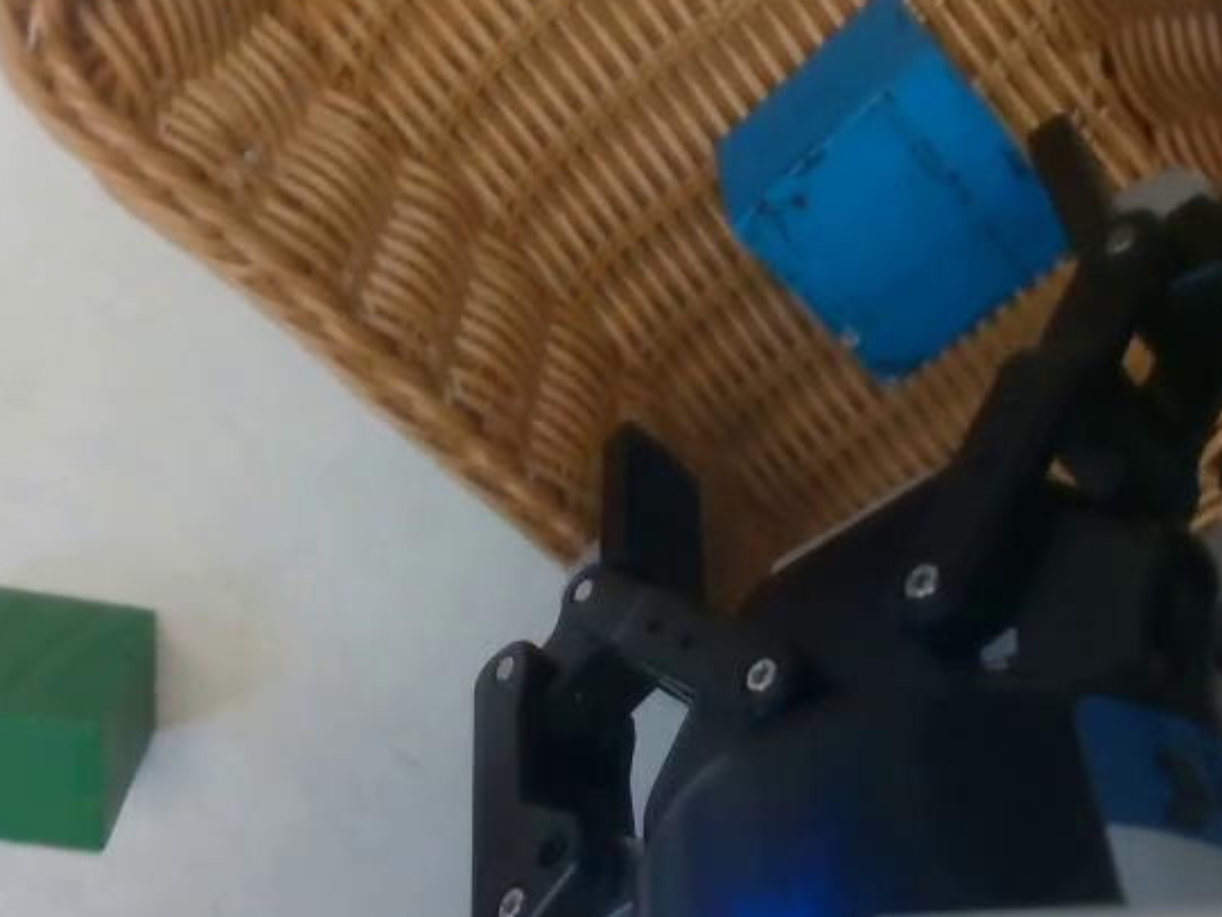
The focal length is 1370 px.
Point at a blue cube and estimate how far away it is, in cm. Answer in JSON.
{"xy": [891, 184], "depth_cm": 26.0}
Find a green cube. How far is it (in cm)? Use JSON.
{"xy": [53, 714], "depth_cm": 35.6}
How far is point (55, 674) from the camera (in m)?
0.37
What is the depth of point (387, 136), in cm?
30.1
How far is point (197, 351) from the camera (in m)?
0.35
